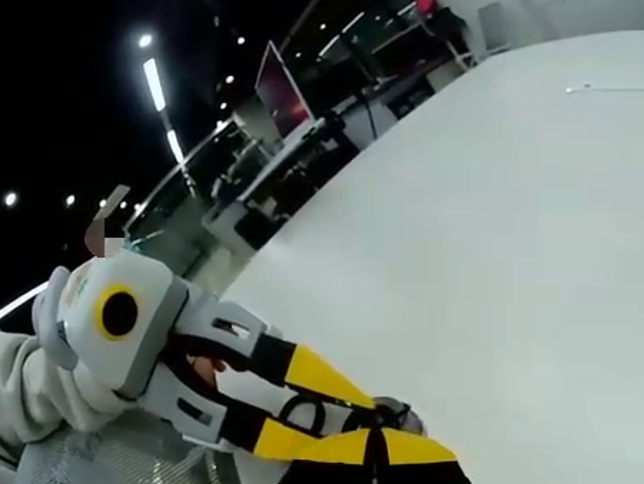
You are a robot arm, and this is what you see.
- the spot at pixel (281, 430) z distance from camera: 124 mm
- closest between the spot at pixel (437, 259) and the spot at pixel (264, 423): The spot at pixel (264, 423)
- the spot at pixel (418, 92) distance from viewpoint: 1952 mm
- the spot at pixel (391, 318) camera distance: 203 mm
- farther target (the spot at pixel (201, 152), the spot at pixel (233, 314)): The spot at pixel (201, 152)
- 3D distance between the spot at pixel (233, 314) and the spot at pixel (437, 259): 149 mm
